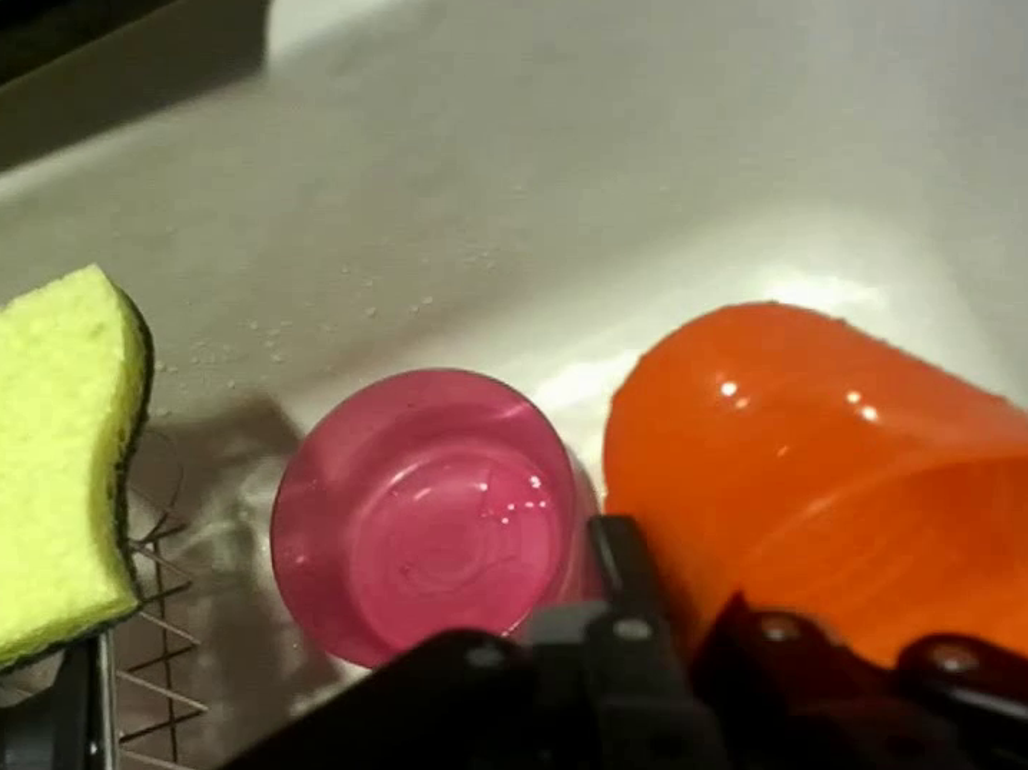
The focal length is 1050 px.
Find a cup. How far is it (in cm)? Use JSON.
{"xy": [801, 445], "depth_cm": 14.7}
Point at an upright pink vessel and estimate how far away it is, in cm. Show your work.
Location: (428, 518)
Edge pixels: (271, 551), (580, 468)
Size in the image = √((580 − 271)² + (551 − 468)²) = 320 px
True size ≈ 12.3 cm
Distance = focal length × true size / size in the image = 1050 × 12.3 / 320 = 40.4 cm
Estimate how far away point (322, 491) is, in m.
0.433
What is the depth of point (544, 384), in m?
0.453
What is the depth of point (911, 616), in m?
0.181
